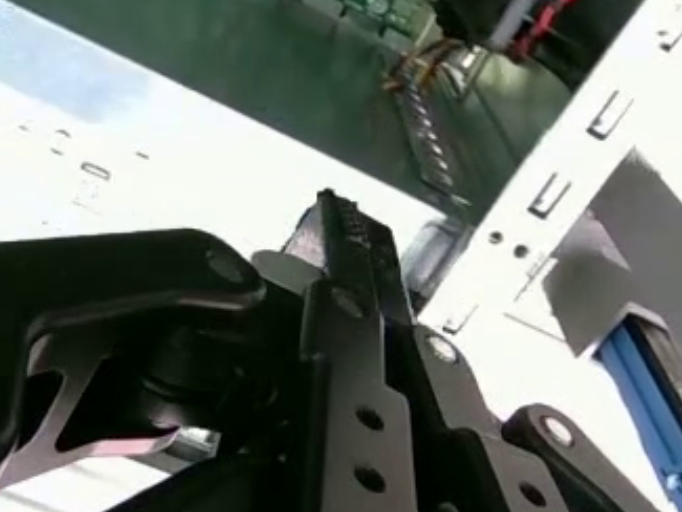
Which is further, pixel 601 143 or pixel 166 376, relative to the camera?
pixel 601 143

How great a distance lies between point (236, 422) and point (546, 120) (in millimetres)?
122

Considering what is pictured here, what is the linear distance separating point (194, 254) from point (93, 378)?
22 millimetres

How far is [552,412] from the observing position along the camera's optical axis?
12.7 cm

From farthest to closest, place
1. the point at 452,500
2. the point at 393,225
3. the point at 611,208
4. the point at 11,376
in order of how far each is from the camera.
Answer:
the point at 611,208, the point at 393,225, the point at 452,500, the point at 11,376

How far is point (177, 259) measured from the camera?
0.11 m

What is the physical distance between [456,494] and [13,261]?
2.35 inches

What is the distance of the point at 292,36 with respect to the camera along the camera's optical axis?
0.28 m

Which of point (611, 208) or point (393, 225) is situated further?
point (611, 208)

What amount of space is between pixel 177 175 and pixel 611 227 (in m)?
0.23

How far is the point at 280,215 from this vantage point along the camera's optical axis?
20.9 cm

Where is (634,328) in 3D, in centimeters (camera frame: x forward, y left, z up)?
(36.4, -12.5, -3.1)

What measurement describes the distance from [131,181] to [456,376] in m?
0.11

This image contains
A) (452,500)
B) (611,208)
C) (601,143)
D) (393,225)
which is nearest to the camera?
(452,500)

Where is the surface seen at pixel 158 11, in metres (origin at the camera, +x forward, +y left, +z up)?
(0.229, 0.050, 0.067)

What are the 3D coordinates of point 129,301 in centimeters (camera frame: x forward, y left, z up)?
(10.0, 2.6, -0.6)

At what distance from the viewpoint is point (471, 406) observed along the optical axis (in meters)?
0.12

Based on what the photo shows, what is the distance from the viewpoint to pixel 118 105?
19.4cm

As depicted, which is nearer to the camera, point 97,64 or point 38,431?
point 38,431

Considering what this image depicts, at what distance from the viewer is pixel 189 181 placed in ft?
0.67

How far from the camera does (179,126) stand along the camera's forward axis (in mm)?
197

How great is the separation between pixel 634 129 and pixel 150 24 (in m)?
0.12

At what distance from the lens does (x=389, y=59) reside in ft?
1.04
